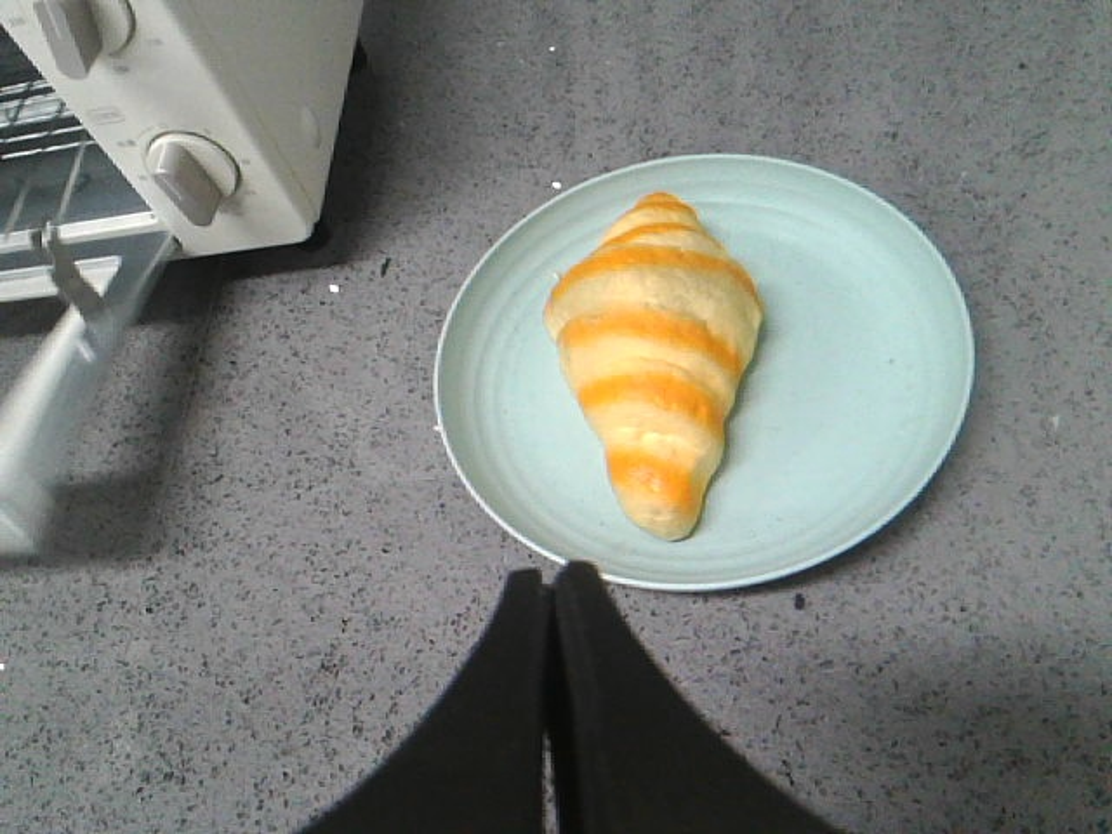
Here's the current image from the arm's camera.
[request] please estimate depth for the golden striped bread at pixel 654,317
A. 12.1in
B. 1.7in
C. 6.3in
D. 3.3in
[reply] A
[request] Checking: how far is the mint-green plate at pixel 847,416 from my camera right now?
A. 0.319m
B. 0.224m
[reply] A
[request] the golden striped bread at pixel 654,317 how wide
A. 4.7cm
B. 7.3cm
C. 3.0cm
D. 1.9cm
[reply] B
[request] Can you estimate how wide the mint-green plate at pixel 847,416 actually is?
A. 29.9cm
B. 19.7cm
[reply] B
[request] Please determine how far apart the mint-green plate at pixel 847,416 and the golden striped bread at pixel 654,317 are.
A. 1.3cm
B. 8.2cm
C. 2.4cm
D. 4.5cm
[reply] B
